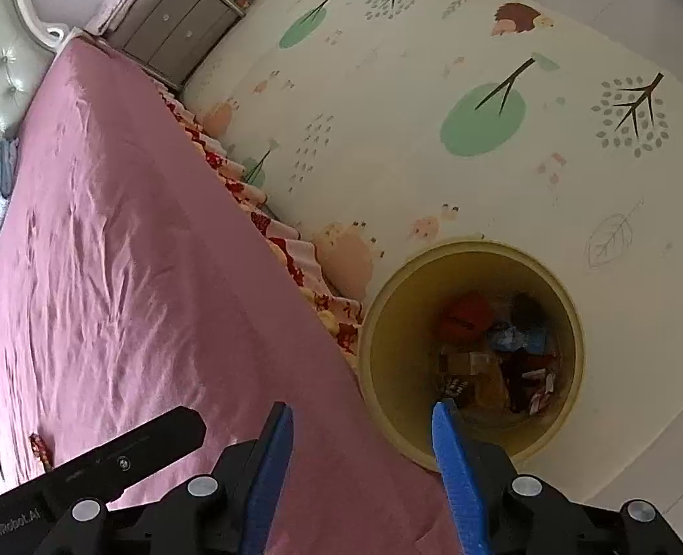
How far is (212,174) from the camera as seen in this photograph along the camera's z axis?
0.74 m

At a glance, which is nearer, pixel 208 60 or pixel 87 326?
pixel 87 326

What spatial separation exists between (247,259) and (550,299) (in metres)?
0.40

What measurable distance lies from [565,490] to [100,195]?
0.89 meters

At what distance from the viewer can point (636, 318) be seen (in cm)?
55.3

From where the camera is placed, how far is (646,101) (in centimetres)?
58.8

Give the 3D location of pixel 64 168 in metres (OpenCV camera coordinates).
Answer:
(-0.559, -0.232, 0.648)

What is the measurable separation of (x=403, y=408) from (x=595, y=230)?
1.547ft

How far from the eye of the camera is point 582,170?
0.65 meters

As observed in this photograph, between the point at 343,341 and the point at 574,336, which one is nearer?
the point at 574,336

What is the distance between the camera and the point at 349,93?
97.4cm

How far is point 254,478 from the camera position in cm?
8.4

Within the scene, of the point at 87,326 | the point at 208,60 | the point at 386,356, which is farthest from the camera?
the point at 208,60

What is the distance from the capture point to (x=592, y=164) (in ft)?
2.10

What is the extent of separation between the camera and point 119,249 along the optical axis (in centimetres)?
44.0

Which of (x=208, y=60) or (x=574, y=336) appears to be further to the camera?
(x=208, y=60)

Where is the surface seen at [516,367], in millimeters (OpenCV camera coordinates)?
(288, 145, 602)

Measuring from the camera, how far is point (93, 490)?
0.10 meters

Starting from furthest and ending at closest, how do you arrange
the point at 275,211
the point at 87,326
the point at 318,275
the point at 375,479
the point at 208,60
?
the point at 208,60
the point at 275,211
the point at 318,275
the point at 87,326
the point at 375,479

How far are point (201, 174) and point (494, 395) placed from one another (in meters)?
0.64

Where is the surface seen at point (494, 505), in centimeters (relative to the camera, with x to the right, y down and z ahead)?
(3.3, 4.9, 7.2)

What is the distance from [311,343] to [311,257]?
1.103 feet

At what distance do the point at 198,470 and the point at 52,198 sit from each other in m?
0.67
